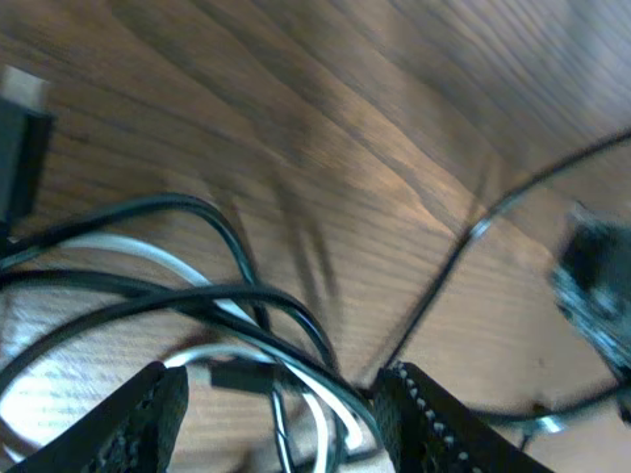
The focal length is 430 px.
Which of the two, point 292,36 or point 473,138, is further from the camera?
point 473,138

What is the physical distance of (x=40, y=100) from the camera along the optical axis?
0.101 m

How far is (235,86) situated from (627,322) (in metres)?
0.115

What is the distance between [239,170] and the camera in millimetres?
138

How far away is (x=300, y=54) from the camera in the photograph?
0.464 ft

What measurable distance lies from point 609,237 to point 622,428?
459 millimetres

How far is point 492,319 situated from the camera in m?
0.249

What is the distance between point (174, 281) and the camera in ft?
0.436

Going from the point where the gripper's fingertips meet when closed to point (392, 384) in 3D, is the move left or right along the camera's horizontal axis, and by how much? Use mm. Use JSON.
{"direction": "right", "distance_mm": 25}

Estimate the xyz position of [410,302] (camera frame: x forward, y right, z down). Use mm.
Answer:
(204, 44, 31)

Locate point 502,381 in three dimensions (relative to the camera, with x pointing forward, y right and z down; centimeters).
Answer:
(27.3, 11.6, 9.0)

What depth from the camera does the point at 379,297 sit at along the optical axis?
190 millimetres

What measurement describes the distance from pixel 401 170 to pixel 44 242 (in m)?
0.133

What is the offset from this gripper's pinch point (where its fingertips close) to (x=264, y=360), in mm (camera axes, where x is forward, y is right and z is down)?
(62, -11, 12)

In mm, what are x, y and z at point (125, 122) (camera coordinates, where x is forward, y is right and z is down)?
(114, -53, -31)

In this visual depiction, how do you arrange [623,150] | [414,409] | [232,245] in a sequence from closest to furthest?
[414,409] < [232,245] < [623,150]

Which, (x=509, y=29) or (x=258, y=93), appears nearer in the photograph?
(x=258, y=93)

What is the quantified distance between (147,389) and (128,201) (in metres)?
0.059

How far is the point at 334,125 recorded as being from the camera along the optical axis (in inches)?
6.13

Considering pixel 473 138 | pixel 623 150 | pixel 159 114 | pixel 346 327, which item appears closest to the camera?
pixel 159 114

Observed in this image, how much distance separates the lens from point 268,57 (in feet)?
0.443

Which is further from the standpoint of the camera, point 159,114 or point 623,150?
point 623,150

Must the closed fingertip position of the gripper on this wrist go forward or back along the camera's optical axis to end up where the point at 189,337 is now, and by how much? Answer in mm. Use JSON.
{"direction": "forward", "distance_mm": 45}

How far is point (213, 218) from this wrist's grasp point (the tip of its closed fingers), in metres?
0.061

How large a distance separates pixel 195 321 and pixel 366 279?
0.248 feet

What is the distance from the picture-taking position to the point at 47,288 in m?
0.111

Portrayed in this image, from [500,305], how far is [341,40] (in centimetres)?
17.6
